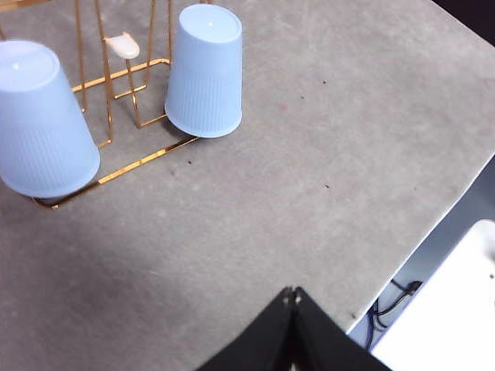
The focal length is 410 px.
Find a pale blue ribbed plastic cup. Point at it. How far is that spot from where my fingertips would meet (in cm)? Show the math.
Where the fingertips would meet: at (291, 300), depth ~ 13.3 cm
Pale blue ribbed plastic cup: at (204, 94), depth ~ 41.9 cm
Ahead = object depth - fingertip depth = 41.9 - 13.3 = 28.6 cm
Right of the fingertips ~ -8.9 cm
Down from the fingertips ~ -15.2 cm
Distance = sqrt(ahead**2 + right**2 + down**2) = sqrt(28.6**2 + (-8.9)**2 + (-15.2)**2) = 33.6 cm
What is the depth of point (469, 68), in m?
0.731
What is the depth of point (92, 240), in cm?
40.2
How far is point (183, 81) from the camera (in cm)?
41.0
